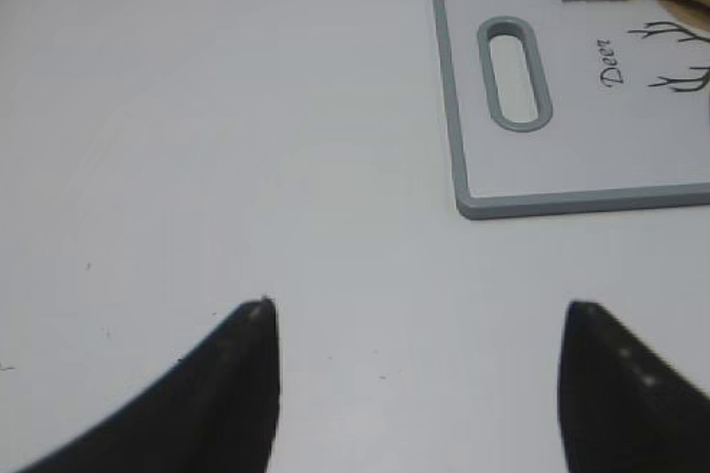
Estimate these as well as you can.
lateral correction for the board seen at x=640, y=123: Right
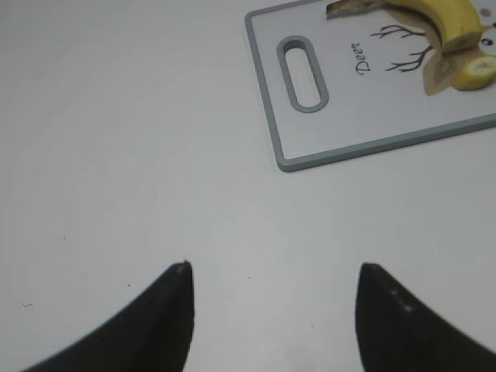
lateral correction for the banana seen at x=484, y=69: Right
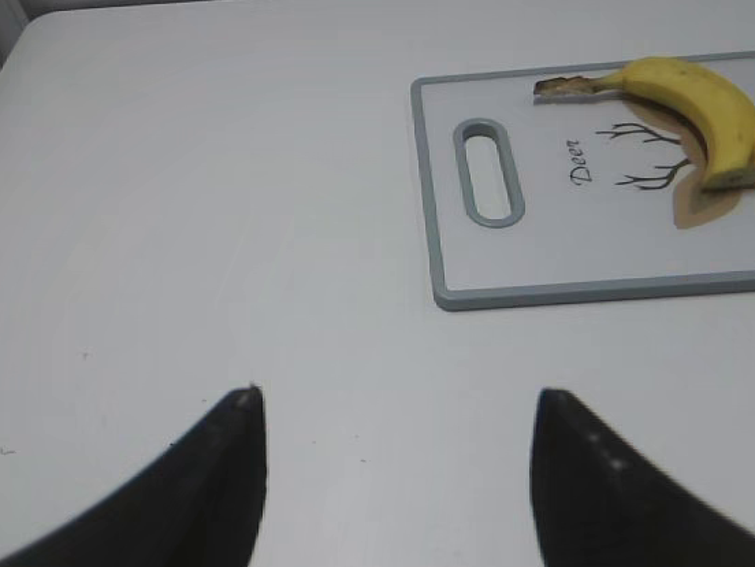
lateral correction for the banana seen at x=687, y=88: Right
